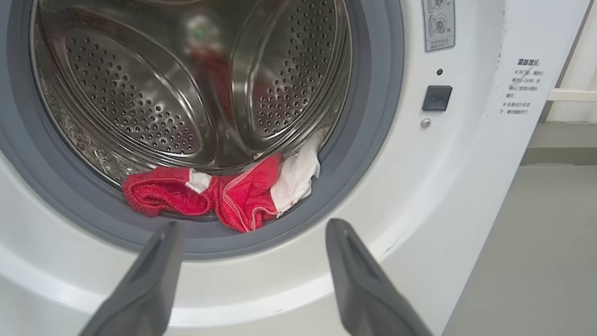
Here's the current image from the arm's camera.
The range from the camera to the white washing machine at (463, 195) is 353 millimeters.
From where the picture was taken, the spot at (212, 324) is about 368 millimeters away.
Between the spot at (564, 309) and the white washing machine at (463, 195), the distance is 556 millimeters.
